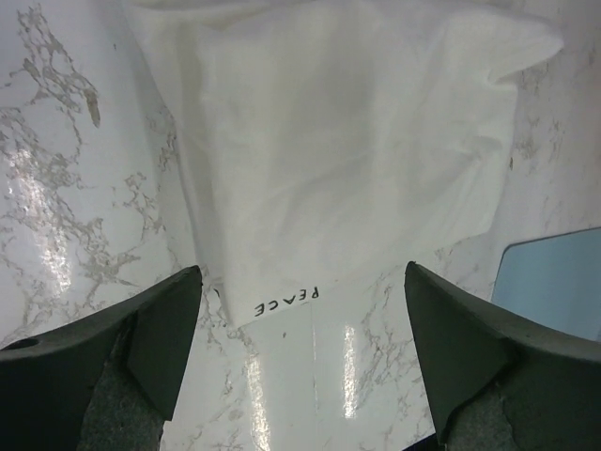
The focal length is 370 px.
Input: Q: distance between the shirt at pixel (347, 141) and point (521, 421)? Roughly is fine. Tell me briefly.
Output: The segment joining the shirt at pixel (347, 141) and point (521, 421) has a length of 19 cm.
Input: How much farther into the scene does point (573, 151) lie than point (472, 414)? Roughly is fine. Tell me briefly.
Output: From the viewpoint, point (573, 151) is farther than point (472, 414) by approximately 34 cm.
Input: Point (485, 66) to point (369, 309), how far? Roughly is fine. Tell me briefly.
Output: Between point (485, 66) and point (369, 309), the distance is 23 cm.
